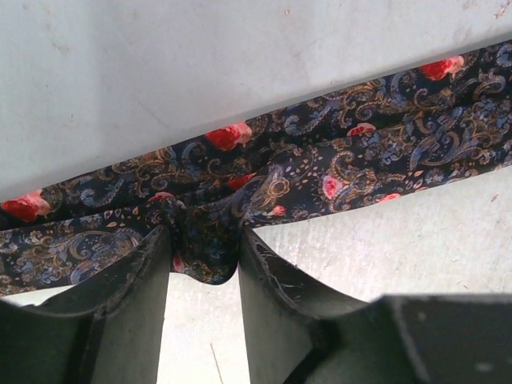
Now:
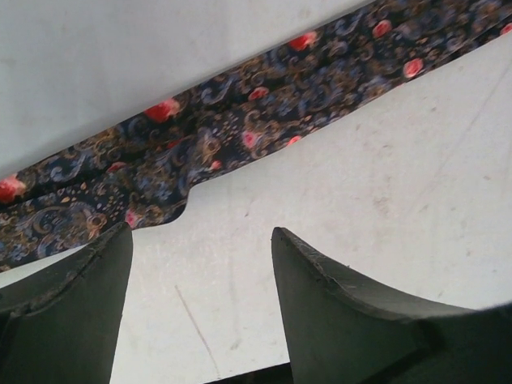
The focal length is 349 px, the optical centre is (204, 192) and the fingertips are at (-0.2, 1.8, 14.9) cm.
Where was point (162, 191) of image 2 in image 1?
[214, 248]
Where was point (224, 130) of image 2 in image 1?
[300, 169]
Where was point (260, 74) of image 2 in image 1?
[369, 106]
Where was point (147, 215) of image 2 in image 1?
[194, 268]
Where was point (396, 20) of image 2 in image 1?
out of view
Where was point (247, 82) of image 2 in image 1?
[349, 113]
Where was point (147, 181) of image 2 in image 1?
[196, 232]
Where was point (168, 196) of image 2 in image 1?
[220, 255]
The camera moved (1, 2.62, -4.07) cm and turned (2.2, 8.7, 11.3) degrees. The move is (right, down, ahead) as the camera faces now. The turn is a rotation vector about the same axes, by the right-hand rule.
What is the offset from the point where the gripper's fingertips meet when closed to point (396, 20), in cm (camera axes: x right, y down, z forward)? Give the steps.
In image 1: out of view, so can't triangulate
Estimated depth: about 20.5 cm
Right of the camera: about 11.4 cm
Down from the camera: about -10.2 cm
Offset = (right, down, depth) - fingertips = (11.4, -10.2, 20.5) - (-0.2, 1.8, 14.9) = (11.6, -12.0, 5.6) cm
Would closing now pinch that exact spot? no
